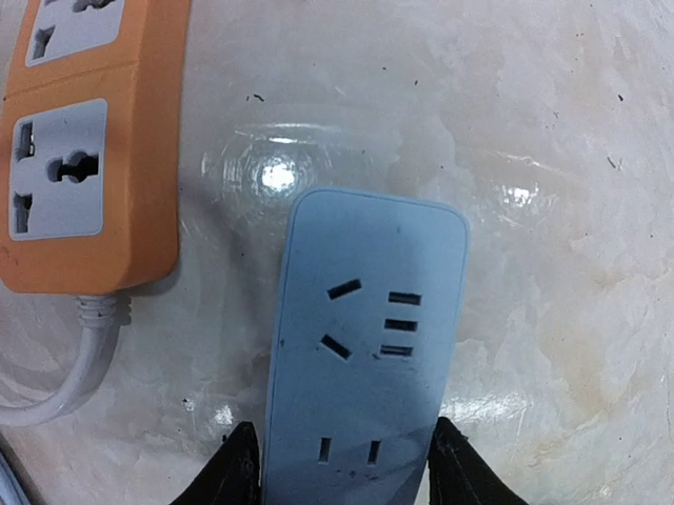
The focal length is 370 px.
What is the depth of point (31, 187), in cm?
7.2
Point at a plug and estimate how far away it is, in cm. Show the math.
Location: (375, 262)
Endpoints: (274, 342), (448, 366)
Size in the image = √((448 - 274)² + (366 - 342)²) = 176 px
Physical size ≈ 4.1 cm
Distance = focal length · physical size / size in the image = 370 · 4.1 / 176 = 8.6 cm
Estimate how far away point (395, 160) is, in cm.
11.0
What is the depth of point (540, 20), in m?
0.113
